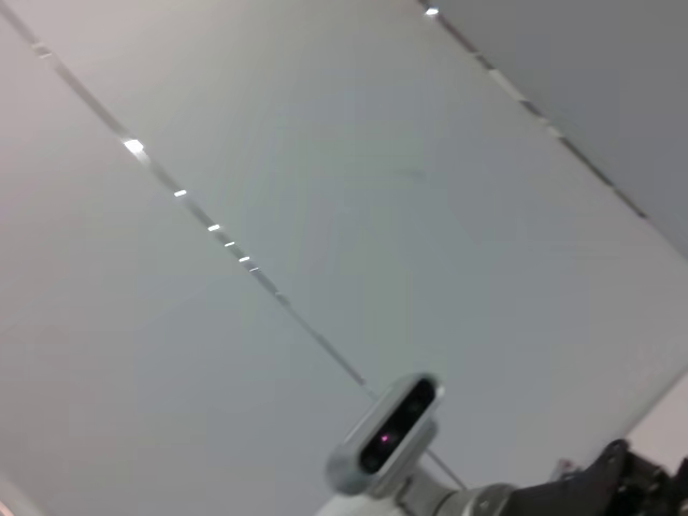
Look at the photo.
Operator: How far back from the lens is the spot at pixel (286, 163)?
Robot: The camera is 33.5 inches from the spot at pixel (286, 163).
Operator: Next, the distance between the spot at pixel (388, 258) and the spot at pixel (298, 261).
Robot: Roughly 4.6 inches in a straight line.
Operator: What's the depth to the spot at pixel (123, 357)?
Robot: Roughly 32.4 inches.
